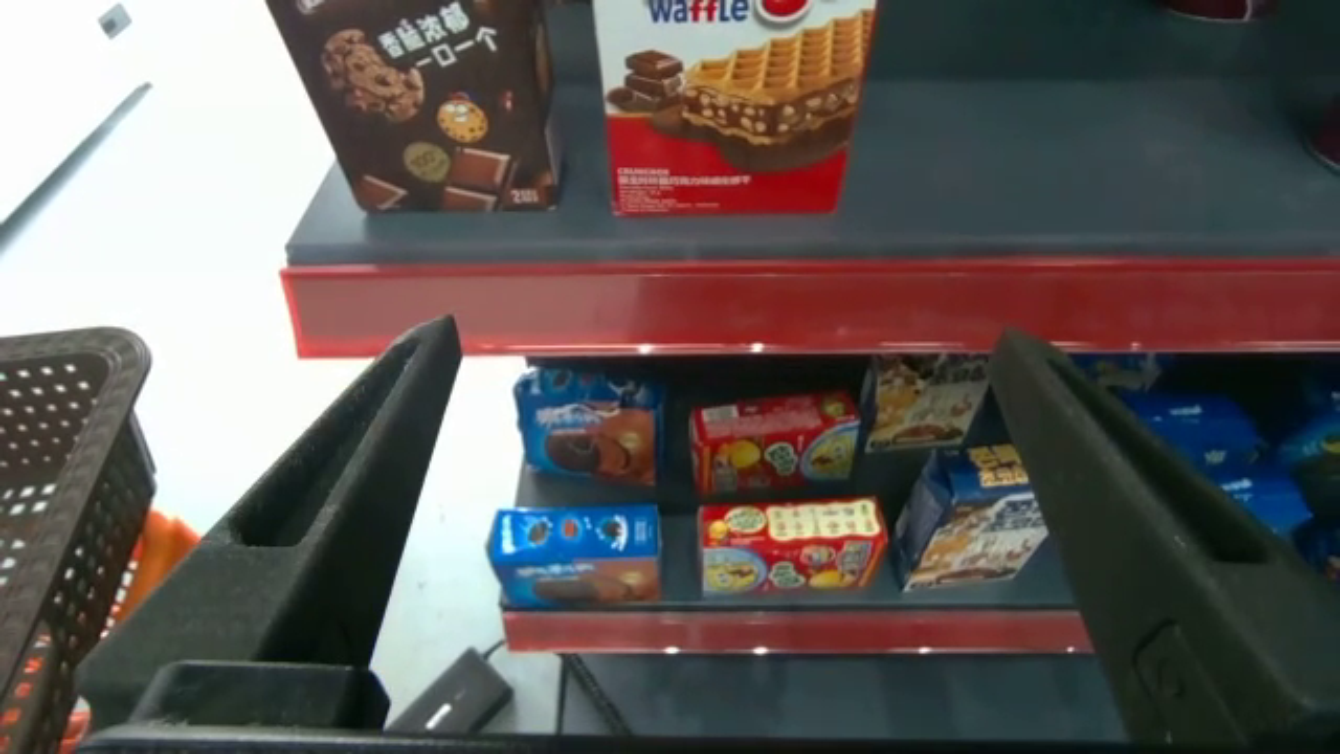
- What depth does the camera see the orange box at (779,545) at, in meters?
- 0.529 meters, roughly.
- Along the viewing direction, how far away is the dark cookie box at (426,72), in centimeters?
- 23.0 centimeters or so.
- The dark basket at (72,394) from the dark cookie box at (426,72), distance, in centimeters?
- That's roughly 27.2 centimeters.
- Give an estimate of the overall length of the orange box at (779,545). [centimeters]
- Roughly 14.4 centimeters at its longest.
